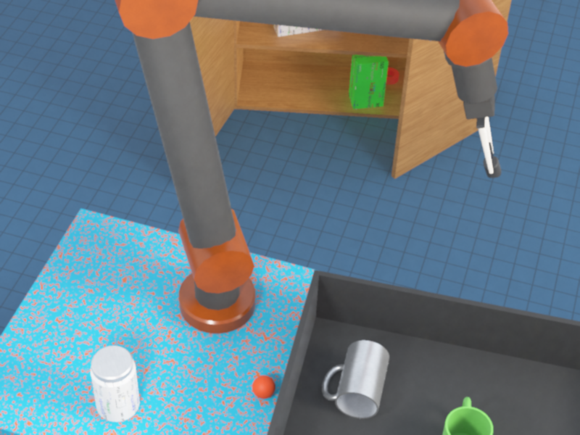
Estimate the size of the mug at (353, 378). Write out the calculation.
Real size: about 12.5 cm
Endpoints: (346, 414), (362, 341)
Size in pixels = sqrt((362 - 346)^2 + (414 - 341)^2) = 75 px
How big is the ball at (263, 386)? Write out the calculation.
Real size: about 3.9 cm
Endpoints: (263, 375), (263, 398)
Size in pixels = 398 - 375 = 23 px
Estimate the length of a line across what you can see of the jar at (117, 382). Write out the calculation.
Real size: about 7.0 cm
Endpoints: (93, 386), (137, 380)
Size in pixels = sqrt((137 - 93)^2 + (386 - 380)^2) = 44 px
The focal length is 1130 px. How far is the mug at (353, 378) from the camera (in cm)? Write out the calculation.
Distance = focal length * real size / size in pixels = 1130 * 12.5 / 75 = 188.3 cm
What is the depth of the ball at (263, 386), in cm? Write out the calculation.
Distance = focal length * real size / size in pixels = 1130 * 3.9 / 23 = 191.6 cm
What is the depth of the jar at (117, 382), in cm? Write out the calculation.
Distance = focal length * real size / size in pixels = 1130 * 7.0 / 44 = 179.8 cm
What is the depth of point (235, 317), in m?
2.001
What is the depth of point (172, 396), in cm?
192.4
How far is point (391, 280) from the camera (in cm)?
293.7
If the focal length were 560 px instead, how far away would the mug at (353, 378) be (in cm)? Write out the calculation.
Distance = focal length * real size / size in pixels = 560 * 12.5 / 75 = 93.3 cm
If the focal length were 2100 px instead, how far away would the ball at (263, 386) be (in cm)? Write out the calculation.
Distance = focal length * real size / size in pixels = 2100 * 3.9 / 23 = 356.1 cm
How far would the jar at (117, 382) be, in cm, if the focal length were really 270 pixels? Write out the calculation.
Distance = focal length * real size / size in pixels = 270 * 7.0 / 44 = 43.0 cm
